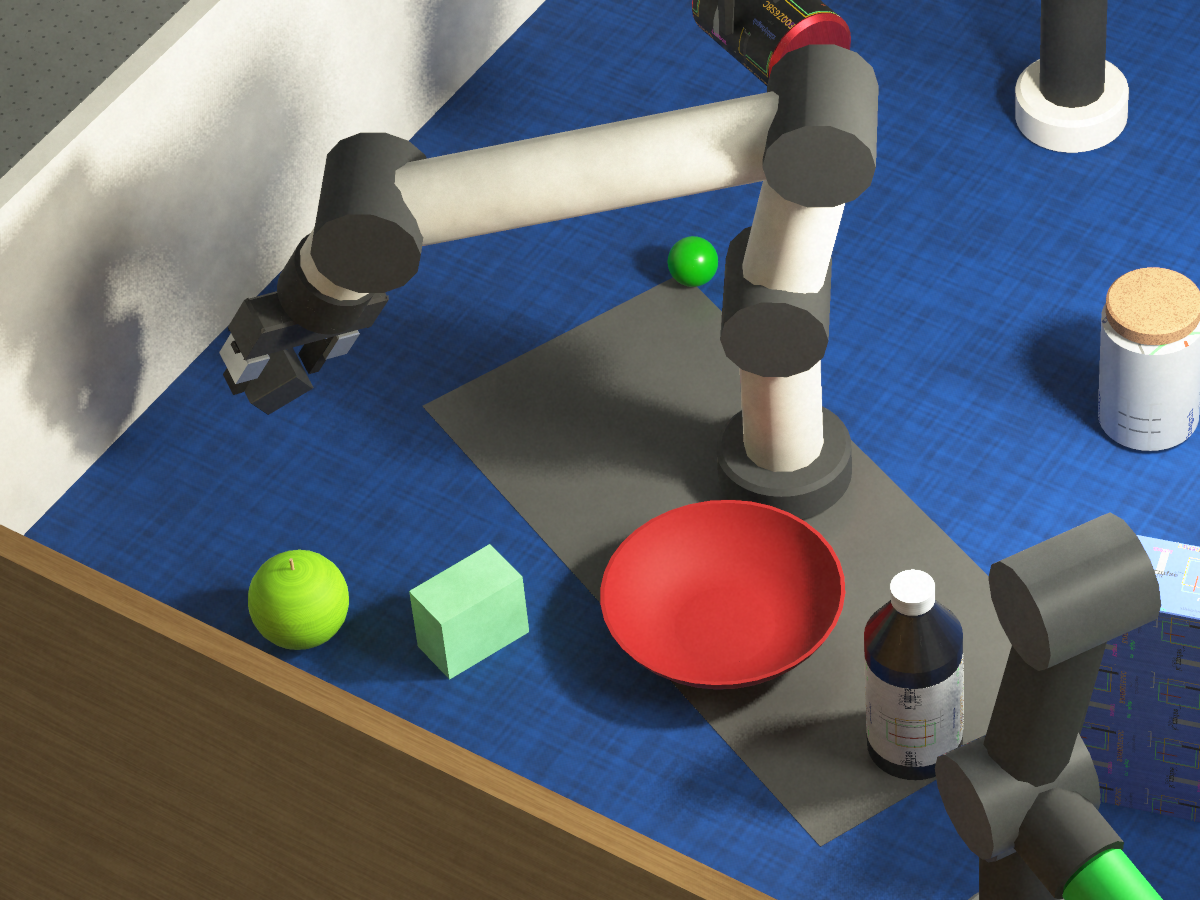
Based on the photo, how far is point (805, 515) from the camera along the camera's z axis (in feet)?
9.650

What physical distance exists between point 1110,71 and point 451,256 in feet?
1.825

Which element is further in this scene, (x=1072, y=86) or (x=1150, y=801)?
(x=1072, y=86)

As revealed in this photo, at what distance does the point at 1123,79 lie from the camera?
320.8 centimetres

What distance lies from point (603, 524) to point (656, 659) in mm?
151

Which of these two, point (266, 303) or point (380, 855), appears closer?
point (380, 855)

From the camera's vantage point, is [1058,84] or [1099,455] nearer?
[1099,455]

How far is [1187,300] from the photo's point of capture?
2898 millimetres

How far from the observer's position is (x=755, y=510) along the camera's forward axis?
290.5cm

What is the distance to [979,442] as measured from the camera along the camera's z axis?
2.991 meters

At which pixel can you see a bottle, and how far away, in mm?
[913,679], 2693 mm

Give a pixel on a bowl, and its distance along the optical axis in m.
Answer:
(722, 593), 2.899 m

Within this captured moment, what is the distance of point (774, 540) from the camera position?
2.904 metres

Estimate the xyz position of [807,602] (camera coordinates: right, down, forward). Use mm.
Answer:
(151, 111, 2875)

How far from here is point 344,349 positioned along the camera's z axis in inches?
115.23

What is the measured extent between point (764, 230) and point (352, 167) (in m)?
0.291

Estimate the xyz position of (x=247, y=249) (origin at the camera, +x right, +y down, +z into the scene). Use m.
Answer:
(-0.277, -0.158, 3.114)

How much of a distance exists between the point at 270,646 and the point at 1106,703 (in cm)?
62.6

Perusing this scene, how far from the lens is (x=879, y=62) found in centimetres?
329.3
